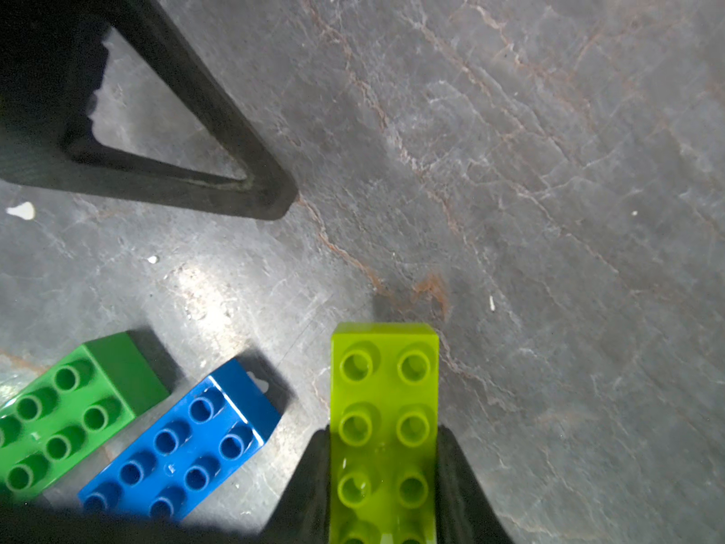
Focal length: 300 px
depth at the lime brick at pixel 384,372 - 8.8 centimetres.
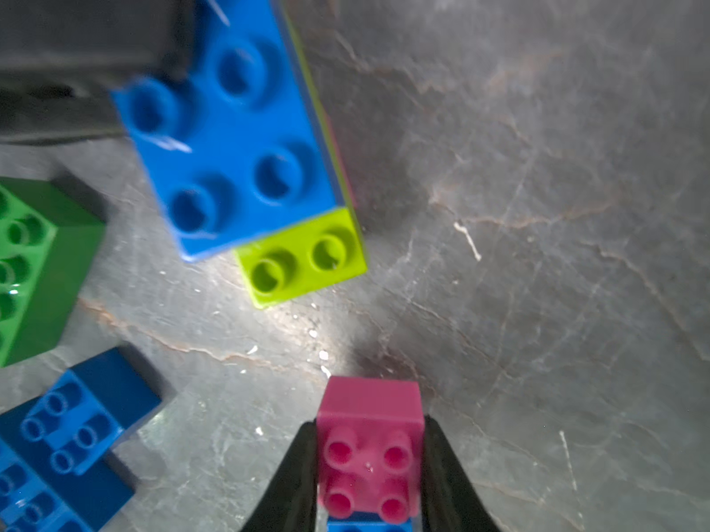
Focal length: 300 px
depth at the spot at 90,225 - 12.4 centimetres.
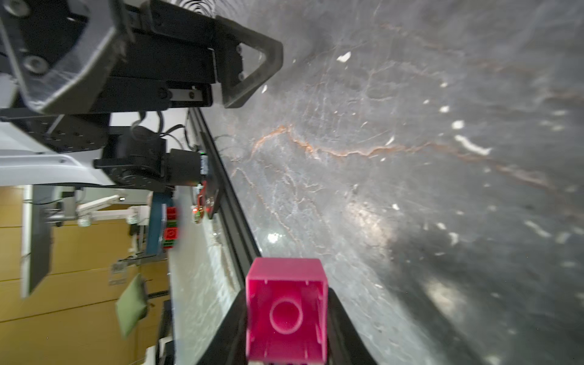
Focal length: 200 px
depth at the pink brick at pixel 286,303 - 8.1 centimetres.
